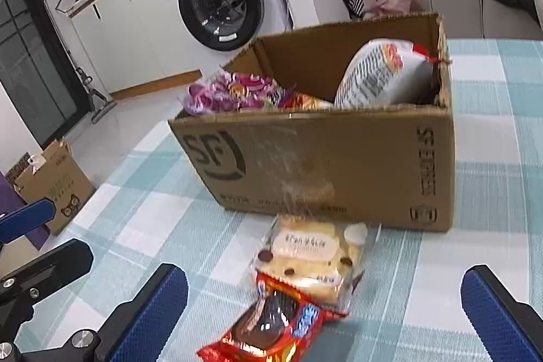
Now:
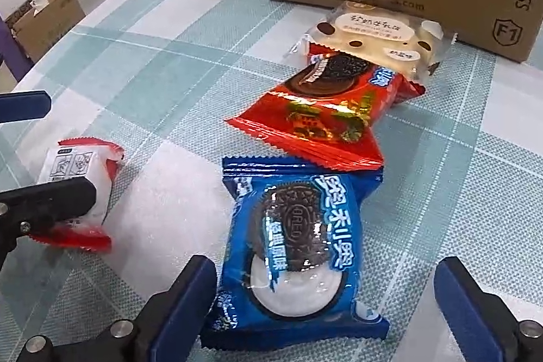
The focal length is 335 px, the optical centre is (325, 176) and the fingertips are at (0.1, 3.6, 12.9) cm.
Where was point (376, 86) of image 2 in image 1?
[296, 338]
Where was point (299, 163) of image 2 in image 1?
out of view
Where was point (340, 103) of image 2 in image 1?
[267, 359]
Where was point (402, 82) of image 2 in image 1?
[325, 317]
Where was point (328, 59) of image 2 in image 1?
[265, 300]
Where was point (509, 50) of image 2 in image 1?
[431, 226]
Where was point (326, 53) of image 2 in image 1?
[267, 284]
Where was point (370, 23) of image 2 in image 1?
[301, 242]
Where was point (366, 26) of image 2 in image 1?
[297, 247]
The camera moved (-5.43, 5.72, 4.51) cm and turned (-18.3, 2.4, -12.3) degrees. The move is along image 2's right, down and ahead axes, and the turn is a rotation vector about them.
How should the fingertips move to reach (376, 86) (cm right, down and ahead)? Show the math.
In image 1: (296, 338)
Lens distortion: too large to triangulate
Depth by eye ≈ 13.5 cm
Right of the camera ≈ 2.1 cm
Down from the camera ≈ -3.8 cm
Offset = (right, down, depth) - fingertips = (2.1, -3.8, 13.5) - (0.1, 3.6, 12.9) = (2.0, -7.4, 0.6) cm
Between the fingers? no
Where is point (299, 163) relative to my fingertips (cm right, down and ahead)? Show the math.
In image 1: out of view, so can't triangulate
Depth by eye ≈ 12.6 cm
Right of the camera = (x - centre x) · depth / focal length = (299 - 325) · 12.6 / 335 = -1.0 cm
Down from the camera = (y - centre y) · depth / focal length = (163 - 176) · 12.6 / 335 = -0.5 cm
Offset = (right, down, depth) - fingertips = (-1.0, -0.5, 12.6) - (0.1, 3.6, 12.9) = (-1.1, -4.1, -0.3) cm
Between the fingers? no
